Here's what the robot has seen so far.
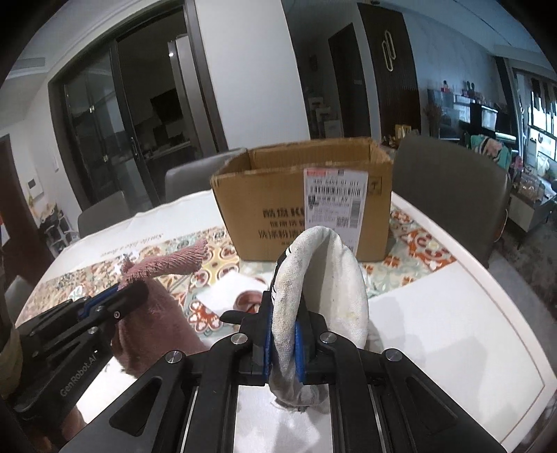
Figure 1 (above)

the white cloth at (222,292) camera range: 29.9 cm
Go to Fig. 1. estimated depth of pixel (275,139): 139.2 cm
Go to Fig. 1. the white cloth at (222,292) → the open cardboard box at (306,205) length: 17.1 cm
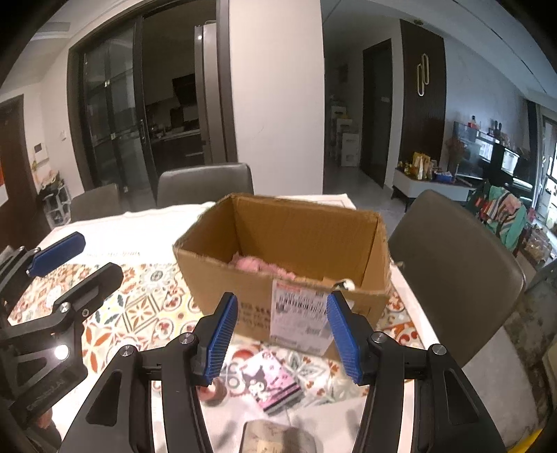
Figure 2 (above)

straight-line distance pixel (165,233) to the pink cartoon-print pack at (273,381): 48.1 cm
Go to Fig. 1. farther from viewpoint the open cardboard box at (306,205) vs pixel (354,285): the open cardboard box at (306,205)
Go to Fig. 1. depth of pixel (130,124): 118.4 cm
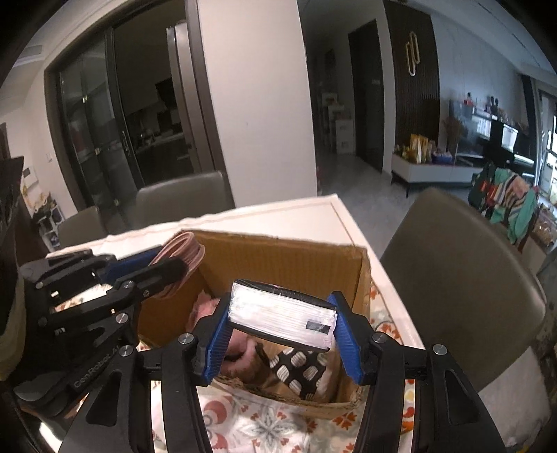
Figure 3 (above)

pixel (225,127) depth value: 115.0 cm
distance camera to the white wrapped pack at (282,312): 9.4 cm
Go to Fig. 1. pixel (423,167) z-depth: 41.9 cm
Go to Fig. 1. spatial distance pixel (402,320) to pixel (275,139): 143.8 cm
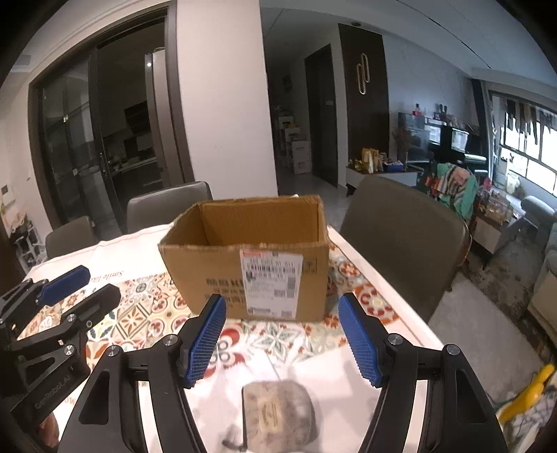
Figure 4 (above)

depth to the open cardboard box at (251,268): 26.0 cm
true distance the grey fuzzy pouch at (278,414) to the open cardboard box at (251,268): 18.3 cm
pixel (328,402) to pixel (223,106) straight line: 152.5 cm
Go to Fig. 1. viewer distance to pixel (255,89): 116.9 cm
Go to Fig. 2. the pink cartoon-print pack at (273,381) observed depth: 20.8 cm
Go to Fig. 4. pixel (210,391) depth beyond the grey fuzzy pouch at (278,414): 3.9 cm
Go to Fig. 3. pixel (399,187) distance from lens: 216.4 cm
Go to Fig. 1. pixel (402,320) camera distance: 20.8 cm
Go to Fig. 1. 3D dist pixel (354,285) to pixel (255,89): 148.5 cm
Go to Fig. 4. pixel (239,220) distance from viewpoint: 38.9 cm
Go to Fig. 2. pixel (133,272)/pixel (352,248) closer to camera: pixel (352,248)
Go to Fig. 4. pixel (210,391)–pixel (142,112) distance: 381.1 cm
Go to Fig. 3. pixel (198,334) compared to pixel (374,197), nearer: pixel (198,334)
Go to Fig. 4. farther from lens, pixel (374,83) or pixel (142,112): pixel (142,112)
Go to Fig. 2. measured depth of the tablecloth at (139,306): 32.6 cm
